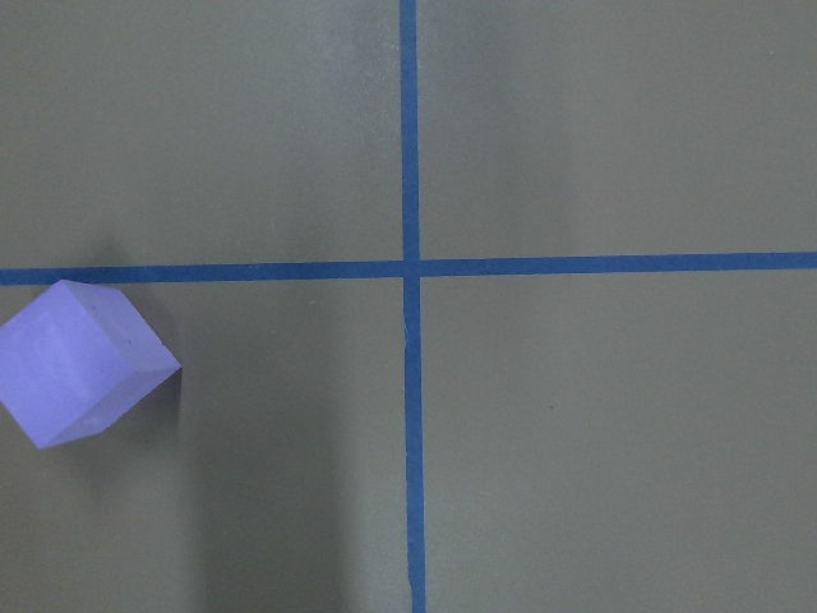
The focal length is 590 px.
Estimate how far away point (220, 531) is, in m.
0.35
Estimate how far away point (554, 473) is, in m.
0.35
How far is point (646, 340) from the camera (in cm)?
35.2
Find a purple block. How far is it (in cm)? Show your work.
Location: (83, 360)
Opposite edges: (9, 413), (137, 310)
Apparent size = √((137 - 9)² + (413 - 310)²) = 164 px
Physical size ≈ 8.3 cm
Distance = focal length · physical size / apparent size = 590 · 8.3 / 164 = 29.9 cm
